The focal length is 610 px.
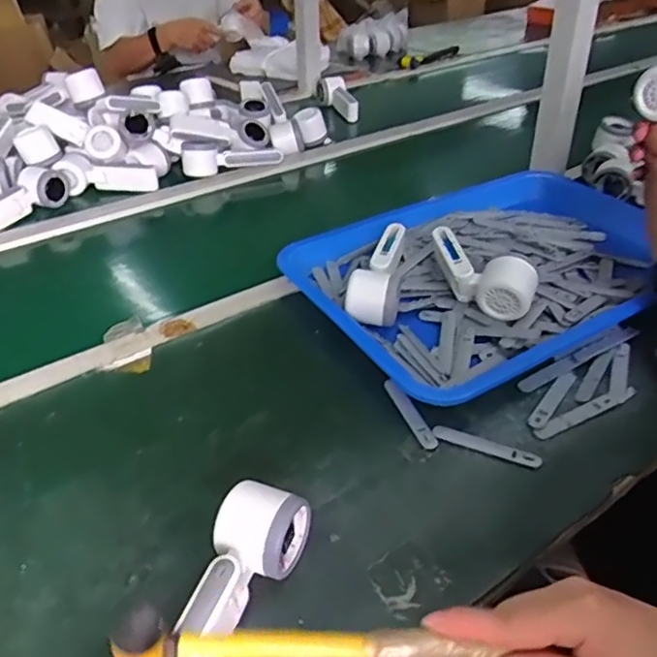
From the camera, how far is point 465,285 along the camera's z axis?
0.68m

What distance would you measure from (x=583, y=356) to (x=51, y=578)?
1.757 ft

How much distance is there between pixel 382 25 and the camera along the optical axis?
180.3 centimetres

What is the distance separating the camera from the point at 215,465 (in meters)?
0.53

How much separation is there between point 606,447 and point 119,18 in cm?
185.8

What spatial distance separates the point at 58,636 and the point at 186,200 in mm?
785

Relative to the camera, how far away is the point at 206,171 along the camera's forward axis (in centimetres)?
104.2

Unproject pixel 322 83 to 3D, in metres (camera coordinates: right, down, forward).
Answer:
(-0.015, -0.564, 1.396)

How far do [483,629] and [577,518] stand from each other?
203 mm

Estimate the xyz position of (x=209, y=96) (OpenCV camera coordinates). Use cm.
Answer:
(-22.4, -43.8, 114.4)

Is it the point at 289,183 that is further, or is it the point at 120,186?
the point at 289,183

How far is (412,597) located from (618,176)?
0.74 m

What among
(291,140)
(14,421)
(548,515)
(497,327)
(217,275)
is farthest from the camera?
(217,275)

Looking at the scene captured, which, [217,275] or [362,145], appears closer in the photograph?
[362,145]

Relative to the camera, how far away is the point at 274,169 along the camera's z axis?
1.08 meters

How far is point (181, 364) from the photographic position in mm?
644

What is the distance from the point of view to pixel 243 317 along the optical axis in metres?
0.70

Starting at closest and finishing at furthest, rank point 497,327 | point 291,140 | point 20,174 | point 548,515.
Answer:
point 548,515, point 497,327, point 20,174, point 291,140

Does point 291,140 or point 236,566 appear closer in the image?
point 236,566

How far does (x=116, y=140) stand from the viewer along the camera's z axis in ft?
3.30

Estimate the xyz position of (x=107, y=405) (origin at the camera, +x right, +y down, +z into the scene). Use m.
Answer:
(-0.221, 0.077, 0.604)

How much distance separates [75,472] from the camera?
0.53m

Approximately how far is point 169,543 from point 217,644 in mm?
171
